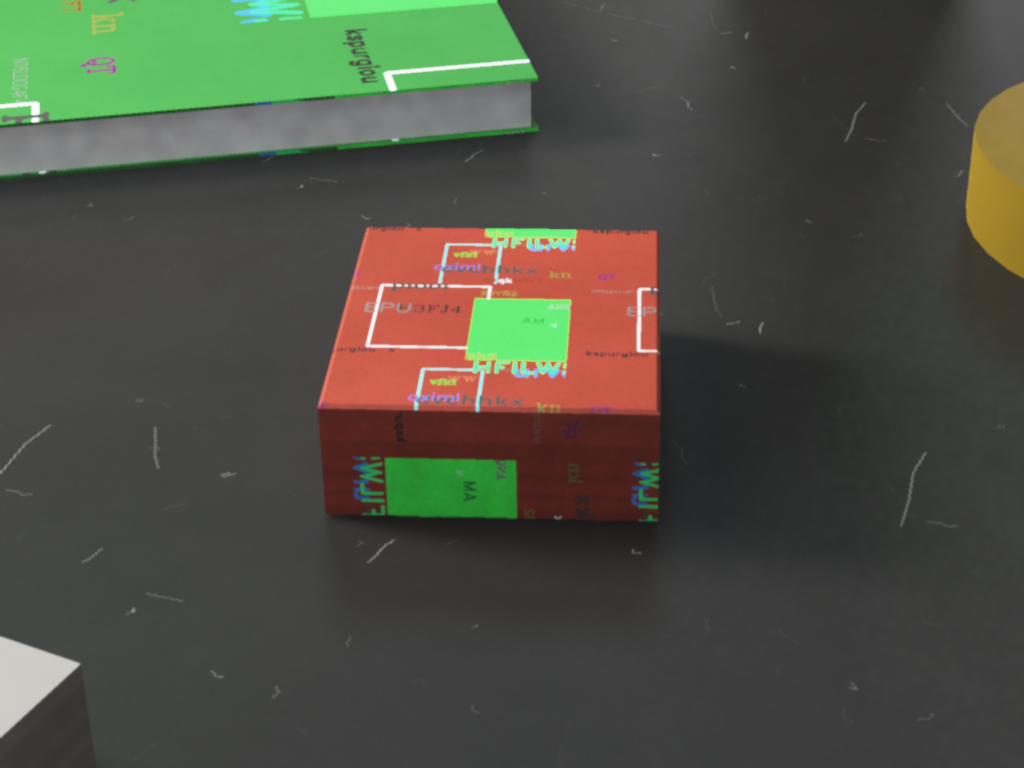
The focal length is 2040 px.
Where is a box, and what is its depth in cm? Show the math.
Position in the image: (497, 377)
Edges: (328, 370), (659, 376)
Size in the image = √((659 − 328)² + (376 − 370)²) = 331 px
Real size ≈ 7.1 cm
Distance = focal length × real size ÷ size in the image = 2040 × 7.1 ÷ 331 = 43.8 cm
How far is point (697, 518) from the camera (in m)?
0.436
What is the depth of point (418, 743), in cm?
37.5
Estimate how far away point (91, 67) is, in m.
0.617
